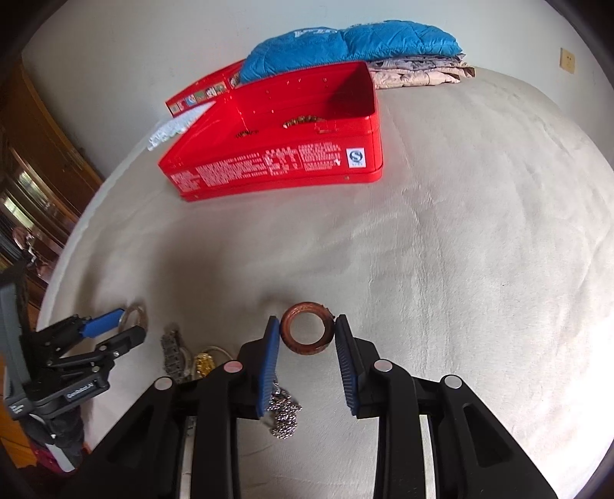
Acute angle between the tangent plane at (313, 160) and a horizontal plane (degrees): 88 degrees
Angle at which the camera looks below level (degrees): 53 degrees
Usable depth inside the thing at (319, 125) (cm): 5.9 cm
